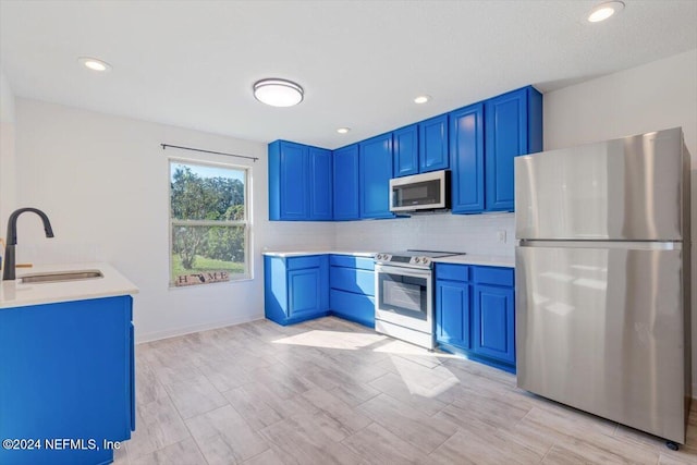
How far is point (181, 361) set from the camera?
293 cm

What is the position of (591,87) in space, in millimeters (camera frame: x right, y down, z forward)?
(2045, -1217, 2656)

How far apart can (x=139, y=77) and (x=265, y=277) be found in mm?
2683

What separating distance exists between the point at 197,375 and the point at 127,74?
2.46 m

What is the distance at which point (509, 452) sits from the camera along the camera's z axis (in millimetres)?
1689

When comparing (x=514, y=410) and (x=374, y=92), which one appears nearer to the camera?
(x=514, y=410)

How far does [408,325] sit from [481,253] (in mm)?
1094

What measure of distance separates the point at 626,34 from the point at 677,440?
2405 millimetres

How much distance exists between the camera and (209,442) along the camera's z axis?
5.90 ft

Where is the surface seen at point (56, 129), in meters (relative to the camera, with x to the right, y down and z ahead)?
(-2.79, -0.99, 3.01)

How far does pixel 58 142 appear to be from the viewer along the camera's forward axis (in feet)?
9.92

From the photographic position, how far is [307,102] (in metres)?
3.06

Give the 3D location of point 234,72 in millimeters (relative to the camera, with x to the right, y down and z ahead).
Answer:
(-878, -1235, 2439)

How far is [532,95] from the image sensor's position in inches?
108

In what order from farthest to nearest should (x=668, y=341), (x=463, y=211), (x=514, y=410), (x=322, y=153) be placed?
(x=322, y=153) → (x=463, y=211) → (x=514, y=410) → (x=668, y=341)

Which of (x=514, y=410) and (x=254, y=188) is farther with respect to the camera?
(x=254, y=188)

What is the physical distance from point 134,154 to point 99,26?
1785 millimetres

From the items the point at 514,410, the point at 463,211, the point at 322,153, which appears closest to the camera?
the point at 514,410

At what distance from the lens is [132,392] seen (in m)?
1.81

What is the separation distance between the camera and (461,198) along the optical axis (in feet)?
10.5

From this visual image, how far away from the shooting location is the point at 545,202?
7.11ft

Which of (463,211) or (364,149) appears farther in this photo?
(364,149)

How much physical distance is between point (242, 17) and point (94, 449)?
96.6 inches
